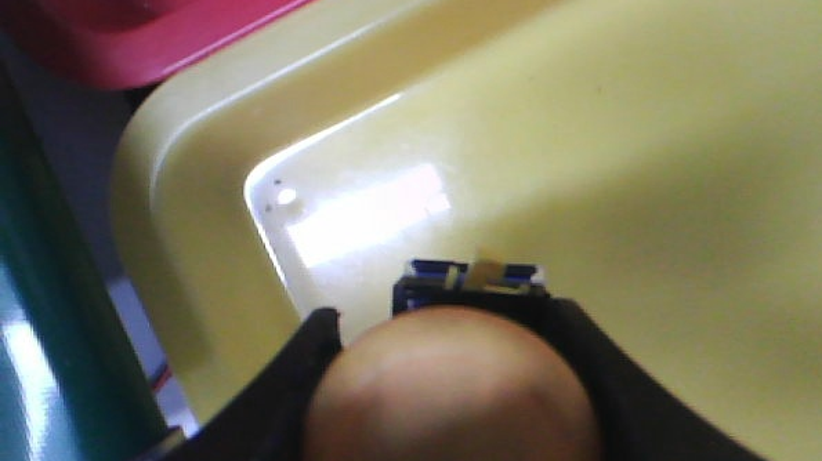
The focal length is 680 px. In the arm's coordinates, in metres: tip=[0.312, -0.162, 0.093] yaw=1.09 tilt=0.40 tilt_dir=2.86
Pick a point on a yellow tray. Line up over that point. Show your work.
Yellow tray: at (615, 84)
Spot straight below the gripper: (455, 358)
Offset right in the image ≈ 0.041 m
Offset up in the image ≈ 0.058 m
Image right, in the arm's axes = (cos(yaw), sin(yaw)) = (cos(1.09), sin(1.09)) = (0.462, 0.887)
Image up, in the arm's axes = (-sin(yaw), cos(yaw)) = (-0.887, 0.462)
Move = offset right * image right + offset up * image up = 0.041 * (0.462, 0.887) + 0.058 * (-0.887, 0.462) = (-0.033, 0.063) m
New position = tip + move = (0.312, -0.162) + (-0.033, 0.063) = (0.279, -0.099) m
Distance to move = sqrt((-0.033)^2 + 0.063^2) = 0.071 m
Lined up before moving (within 0.02 m)? 0.071 >= 0.02, so no
